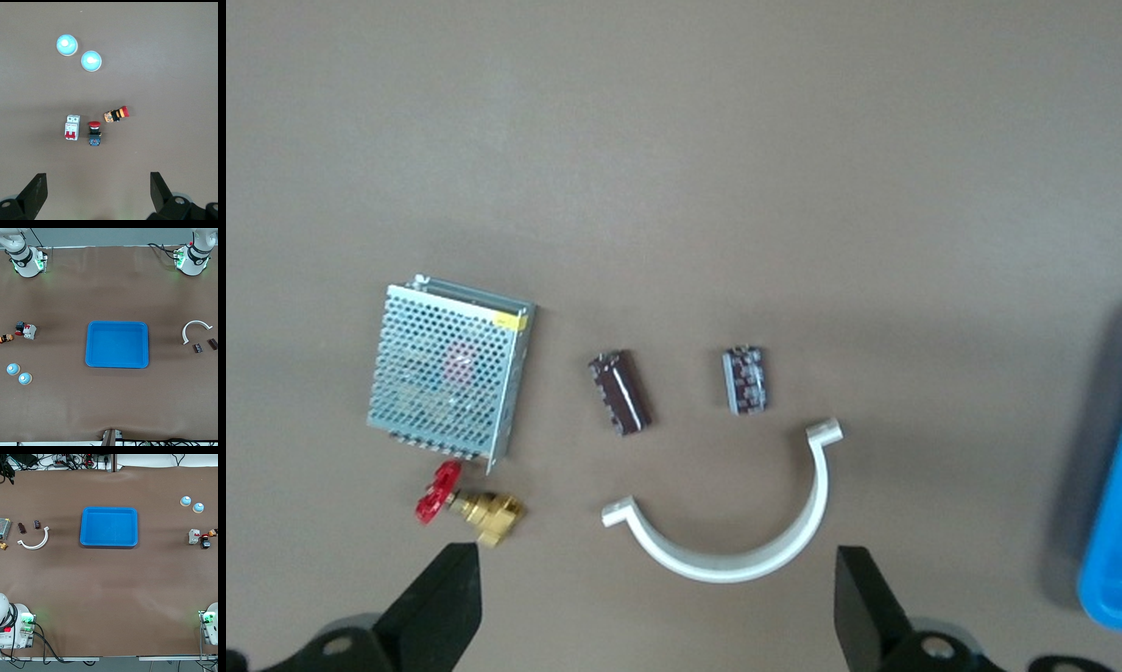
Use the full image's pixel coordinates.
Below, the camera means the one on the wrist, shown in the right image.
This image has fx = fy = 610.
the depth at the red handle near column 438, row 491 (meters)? 0.467 m
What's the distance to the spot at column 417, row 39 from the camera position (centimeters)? 45.4 cm
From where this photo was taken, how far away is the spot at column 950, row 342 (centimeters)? 45.5 cm
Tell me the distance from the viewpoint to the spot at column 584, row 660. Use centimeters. 51.7 cm
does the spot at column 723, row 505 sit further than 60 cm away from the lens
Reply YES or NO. NO
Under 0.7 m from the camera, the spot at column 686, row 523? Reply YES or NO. YES
